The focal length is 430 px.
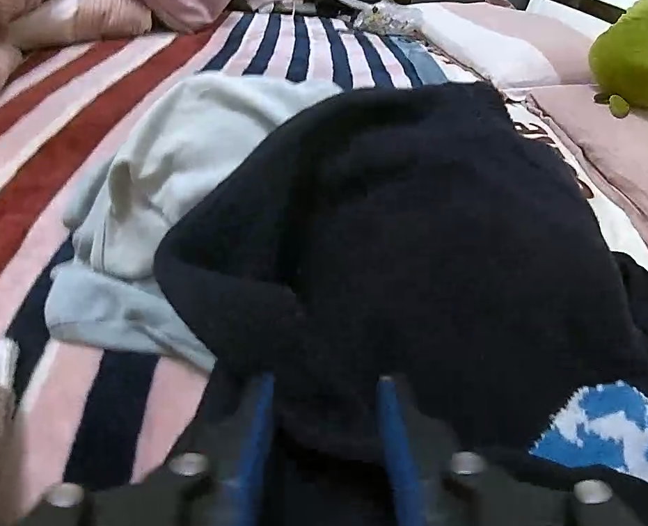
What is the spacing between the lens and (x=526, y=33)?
80.6 centimetres

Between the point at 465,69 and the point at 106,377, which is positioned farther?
the point at 465,69

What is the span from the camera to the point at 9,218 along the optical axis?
27.5 cm

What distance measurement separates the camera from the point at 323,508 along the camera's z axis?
0.145 metres

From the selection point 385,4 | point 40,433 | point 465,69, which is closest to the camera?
point 40,433

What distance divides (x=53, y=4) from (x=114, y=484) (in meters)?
0.878

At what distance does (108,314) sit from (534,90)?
2.488 ft

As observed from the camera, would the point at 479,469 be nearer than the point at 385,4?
Yes

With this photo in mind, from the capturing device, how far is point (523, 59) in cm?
71.2

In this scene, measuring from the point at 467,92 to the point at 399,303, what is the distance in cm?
11.0

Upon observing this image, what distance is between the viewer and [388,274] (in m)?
0.158

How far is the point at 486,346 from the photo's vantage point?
0.159m

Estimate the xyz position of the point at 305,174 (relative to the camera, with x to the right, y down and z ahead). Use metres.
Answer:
(-0.007, -0.034, 0.162)

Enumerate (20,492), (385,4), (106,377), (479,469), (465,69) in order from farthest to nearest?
1. (385,4)
2. (465,69)
3. (106,377)
4. (20,492)
5. (479,469)

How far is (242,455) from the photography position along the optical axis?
0.082m

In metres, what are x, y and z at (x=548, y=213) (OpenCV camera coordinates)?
(0.096, -0.021, 0.164)

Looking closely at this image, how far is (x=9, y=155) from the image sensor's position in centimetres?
34.6

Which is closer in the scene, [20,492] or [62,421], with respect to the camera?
[20,492]

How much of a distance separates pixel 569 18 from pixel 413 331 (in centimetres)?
131.3

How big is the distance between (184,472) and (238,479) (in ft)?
0.035

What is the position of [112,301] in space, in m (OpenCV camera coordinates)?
(-0.116, 0.021, 0.212)

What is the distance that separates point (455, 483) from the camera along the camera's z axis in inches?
2.74

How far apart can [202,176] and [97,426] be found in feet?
0.436
